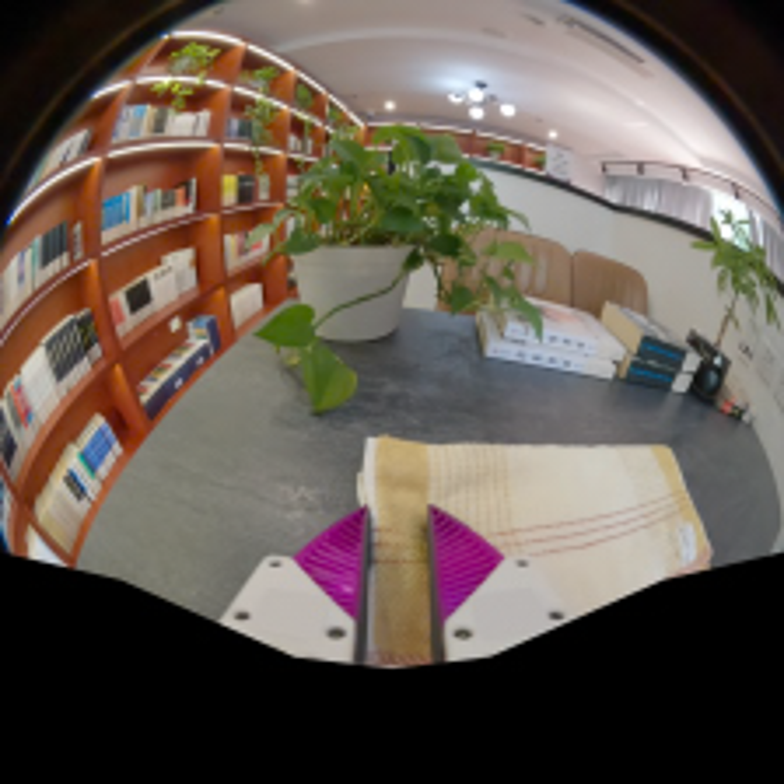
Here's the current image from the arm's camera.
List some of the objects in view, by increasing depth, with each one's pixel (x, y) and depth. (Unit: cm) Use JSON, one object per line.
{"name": "beige striped cloth", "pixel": [607, 523], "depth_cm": 17.6}
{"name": "green potted plant", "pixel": [362, 225], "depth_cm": 29.9}
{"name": "book", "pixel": [491, 344], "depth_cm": 38.9}
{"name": "book", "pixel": [565, 327], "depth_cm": 40.2}
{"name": "brown leather chair", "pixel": [547, 278], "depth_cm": 80.2}
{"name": "brown leather chair", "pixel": [596, 278], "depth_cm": 84.8}
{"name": "green potted plant", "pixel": [495, 148], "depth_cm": 327.8}

